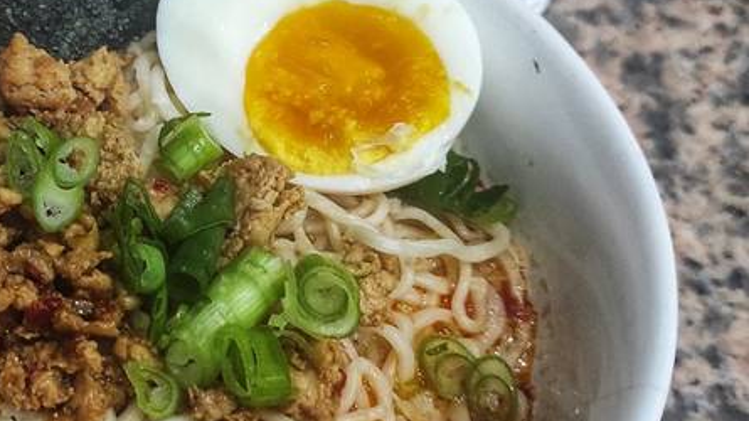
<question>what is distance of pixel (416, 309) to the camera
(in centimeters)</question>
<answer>28.4 cm or so.</answer>
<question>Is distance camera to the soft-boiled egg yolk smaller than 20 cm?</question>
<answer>no</answer>
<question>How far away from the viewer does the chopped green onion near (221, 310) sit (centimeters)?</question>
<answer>Close to 25.7 cm.</answer>
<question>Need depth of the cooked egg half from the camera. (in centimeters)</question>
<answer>It's about 29.3 cm away.</answer>
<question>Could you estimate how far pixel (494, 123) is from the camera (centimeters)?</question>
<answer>Somewhere near 29.5 cm.</answer>
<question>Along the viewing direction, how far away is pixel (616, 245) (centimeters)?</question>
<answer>I'd say 26.4 cm.</answer>
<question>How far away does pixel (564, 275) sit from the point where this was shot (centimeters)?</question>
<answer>27.9 cm from the camera.</answer>
